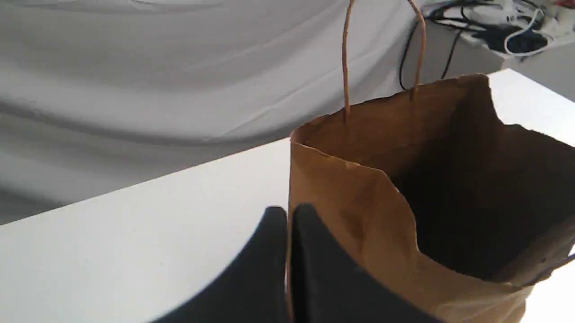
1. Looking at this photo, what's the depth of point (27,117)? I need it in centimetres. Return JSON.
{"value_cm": 102.5}
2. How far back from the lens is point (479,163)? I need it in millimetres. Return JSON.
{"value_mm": 379}
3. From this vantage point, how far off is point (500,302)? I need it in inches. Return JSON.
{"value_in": 9.2}
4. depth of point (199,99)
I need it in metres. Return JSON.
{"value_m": 1.271}
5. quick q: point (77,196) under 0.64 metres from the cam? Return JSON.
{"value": false}
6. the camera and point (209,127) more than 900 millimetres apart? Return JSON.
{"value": true}
